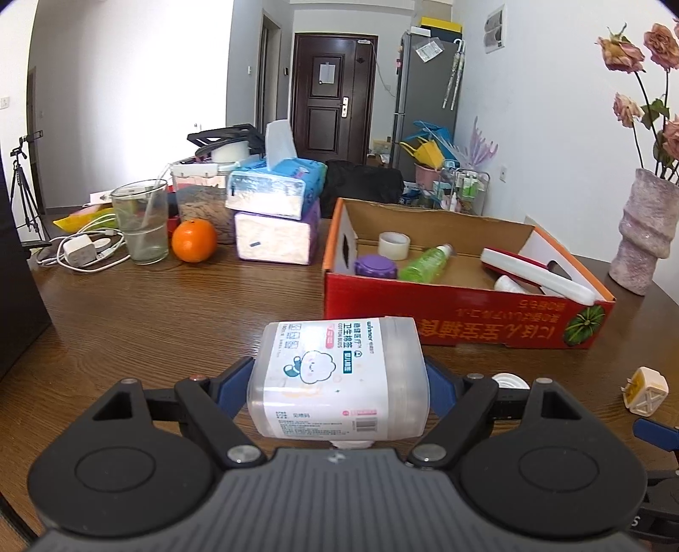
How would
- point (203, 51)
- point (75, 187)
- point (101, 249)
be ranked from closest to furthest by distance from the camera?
point (101, 249) → point (203, 51) → point (75, 187)

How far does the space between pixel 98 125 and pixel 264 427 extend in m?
3.586

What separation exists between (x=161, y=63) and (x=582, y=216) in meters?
3.147

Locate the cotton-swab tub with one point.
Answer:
(338, 378)

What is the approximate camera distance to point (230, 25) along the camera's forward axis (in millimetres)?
1818

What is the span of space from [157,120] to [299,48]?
101.71 inches

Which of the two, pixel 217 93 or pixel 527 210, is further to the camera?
pixel 217 93

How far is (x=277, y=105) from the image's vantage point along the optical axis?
140.14 inches

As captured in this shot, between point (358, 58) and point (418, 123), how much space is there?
7.657 ft

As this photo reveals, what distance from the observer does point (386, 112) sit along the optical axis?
13.234 ft

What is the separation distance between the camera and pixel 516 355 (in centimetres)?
28.5

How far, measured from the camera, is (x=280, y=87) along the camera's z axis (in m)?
3.485

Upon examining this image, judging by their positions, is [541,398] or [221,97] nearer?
[541,398]

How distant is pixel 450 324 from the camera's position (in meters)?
0.278

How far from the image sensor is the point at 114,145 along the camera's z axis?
7.670 feet

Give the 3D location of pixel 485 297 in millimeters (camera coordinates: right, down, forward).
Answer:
(129, 12, 258)

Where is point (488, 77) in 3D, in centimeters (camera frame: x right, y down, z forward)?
(108.1, -148.5, 174.2)

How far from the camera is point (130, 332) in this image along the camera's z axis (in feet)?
0.896
